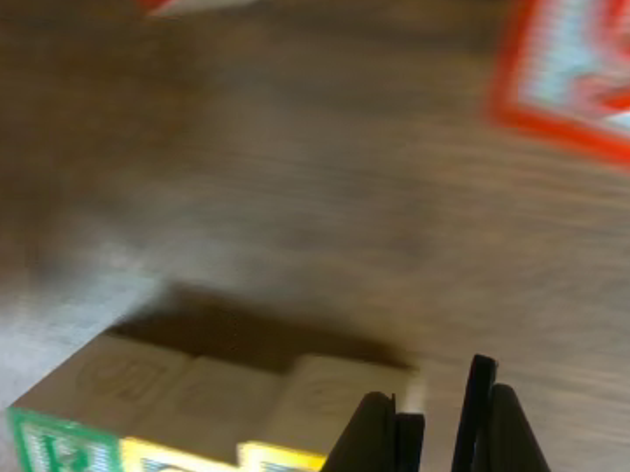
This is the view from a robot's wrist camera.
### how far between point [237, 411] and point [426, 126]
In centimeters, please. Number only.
7.9

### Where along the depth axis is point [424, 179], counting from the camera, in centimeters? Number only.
11.8

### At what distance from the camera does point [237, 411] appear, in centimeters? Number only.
13.8

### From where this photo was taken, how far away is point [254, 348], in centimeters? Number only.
15.4

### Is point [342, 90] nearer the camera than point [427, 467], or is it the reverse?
point [342, 90]

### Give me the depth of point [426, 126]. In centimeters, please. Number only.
11.3

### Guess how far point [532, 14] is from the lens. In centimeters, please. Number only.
7.0

